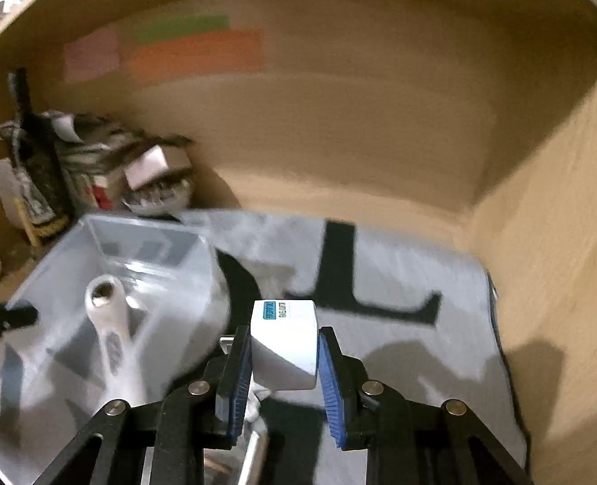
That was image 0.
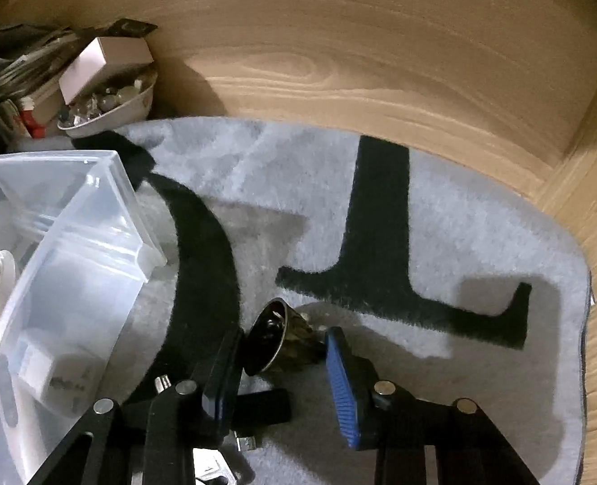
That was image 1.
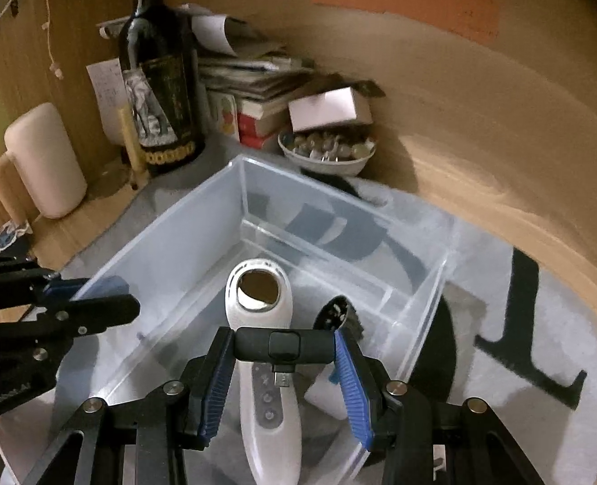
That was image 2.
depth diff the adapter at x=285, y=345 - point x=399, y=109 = -6.8 inches
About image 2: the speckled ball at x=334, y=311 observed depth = 6.6 inches
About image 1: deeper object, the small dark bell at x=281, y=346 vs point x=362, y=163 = point x=362, y=163
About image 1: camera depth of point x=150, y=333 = 4.7 inches
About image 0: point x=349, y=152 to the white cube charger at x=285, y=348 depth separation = 9.8 inches
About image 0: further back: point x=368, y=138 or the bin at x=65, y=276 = point x=368, y=138
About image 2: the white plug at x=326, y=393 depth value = 5.1 inches
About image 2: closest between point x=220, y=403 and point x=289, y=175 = point x=220, y=403
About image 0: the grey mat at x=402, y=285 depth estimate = 11.7 inches
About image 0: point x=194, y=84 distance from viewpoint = 12.9 inches
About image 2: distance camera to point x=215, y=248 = 8.5 inches
